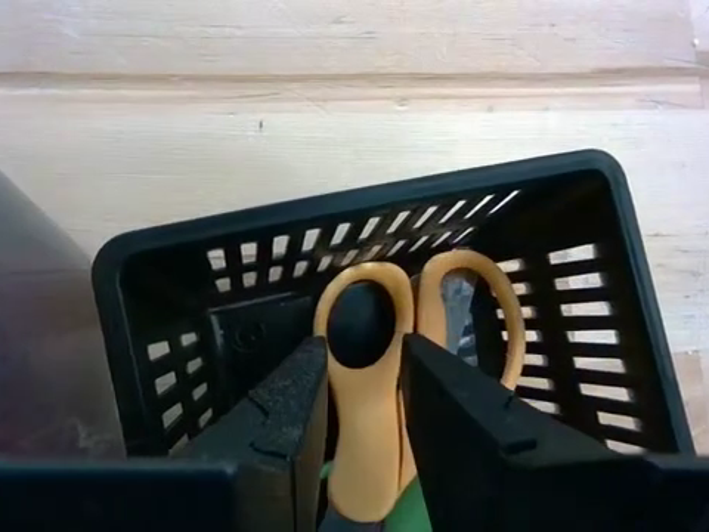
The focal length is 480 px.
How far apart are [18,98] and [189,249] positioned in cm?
8.2

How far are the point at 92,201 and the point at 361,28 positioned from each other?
98mm

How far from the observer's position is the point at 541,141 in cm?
16.5

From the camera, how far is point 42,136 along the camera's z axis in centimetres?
12.6

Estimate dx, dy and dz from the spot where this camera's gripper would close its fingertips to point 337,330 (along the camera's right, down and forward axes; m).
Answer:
(-0.007, -0.003, 0.018)

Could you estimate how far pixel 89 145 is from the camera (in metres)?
0.129

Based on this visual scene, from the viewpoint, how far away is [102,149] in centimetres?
13.0

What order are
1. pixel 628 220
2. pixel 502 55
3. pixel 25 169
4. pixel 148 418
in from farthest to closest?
pixel 502 55 → pixel 25 169 → pixel 628 220 → pixel 148 418

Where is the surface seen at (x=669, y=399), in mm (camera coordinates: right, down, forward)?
(66, 28, 105)

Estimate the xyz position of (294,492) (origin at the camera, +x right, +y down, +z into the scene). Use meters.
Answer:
(-0.008, 0.028, 0.059)

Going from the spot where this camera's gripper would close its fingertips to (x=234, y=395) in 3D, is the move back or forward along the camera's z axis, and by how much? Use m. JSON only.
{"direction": "forward", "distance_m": 0.023}

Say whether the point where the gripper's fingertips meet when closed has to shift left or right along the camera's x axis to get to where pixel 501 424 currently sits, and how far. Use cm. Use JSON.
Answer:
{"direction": "right", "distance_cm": 1.8}

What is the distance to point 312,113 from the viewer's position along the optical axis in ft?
0.481

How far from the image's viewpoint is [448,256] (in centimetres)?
13.1

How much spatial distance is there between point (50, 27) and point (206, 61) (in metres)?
0.044

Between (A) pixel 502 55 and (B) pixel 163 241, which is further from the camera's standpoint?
(A) pixel 502 55

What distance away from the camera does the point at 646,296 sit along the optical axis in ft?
0.344

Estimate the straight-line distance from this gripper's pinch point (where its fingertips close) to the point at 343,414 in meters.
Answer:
0.017

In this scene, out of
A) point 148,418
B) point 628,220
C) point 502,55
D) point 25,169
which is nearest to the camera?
point 148,418

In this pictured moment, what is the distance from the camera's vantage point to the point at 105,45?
133 mm

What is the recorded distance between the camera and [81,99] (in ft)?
0.427

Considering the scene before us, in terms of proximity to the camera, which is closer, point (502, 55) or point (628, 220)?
point (628, 220)

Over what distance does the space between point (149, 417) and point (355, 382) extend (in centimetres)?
5.0

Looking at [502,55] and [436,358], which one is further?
[502,55]

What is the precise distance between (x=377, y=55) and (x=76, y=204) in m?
0.102

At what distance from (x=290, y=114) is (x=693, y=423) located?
0.560 feet

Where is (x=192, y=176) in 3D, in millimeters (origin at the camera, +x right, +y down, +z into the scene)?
(-47, -26, 136)
